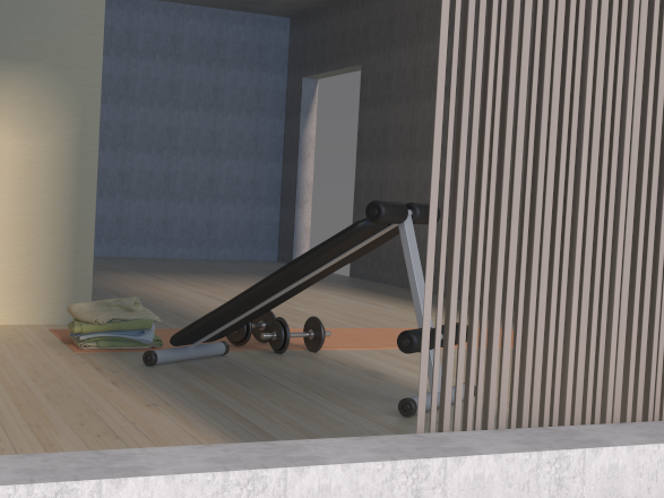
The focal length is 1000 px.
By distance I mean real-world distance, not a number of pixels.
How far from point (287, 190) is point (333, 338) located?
238 inches

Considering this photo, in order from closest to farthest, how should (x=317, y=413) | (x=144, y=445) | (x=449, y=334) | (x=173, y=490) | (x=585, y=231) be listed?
1. (x=173, y=490)
2. (x=449, y=334)
3. (x=585, y=231)
4. (x=144, y=445)
5. (x=317, y=413)

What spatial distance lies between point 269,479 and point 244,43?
32.1 ft

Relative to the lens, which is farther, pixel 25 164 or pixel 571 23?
pixel 25 164

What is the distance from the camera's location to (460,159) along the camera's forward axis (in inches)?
84.9

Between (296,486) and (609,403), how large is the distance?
91cm

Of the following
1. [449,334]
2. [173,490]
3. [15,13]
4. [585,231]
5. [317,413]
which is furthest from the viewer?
[15,13]

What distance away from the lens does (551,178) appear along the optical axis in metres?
2.26

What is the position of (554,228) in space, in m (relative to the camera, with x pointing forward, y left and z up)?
(2.29, -0.51, 0.05)

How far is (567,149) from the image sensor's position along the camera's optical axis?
2.31 meters

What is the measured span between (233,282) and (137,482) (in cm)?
675

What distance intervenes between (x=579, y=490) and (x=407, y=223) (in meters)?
1.79

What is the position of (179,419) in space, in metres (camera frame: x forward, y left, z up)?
(3.27, 0.50, -0.56)

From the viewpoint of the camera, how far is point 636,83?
92.3 inches

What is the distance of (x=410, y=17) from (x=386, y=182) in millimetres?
1482

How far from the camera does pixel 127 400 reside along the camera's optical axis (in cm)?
352

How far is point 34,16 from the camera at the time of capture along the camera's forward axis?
16.9 feet

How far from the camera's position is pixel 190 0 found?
10612 millimetres

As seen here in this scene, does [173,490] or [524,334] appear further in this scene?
[524,334]

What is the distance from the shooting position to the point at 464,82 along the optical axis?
7.04 feet

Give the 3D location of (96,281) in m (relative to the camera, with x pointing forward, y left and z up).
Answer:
(7.84, 1.85, -0.25)

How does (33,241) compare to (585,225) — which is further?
(33,241)

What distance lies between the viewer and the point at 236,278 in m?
8.77
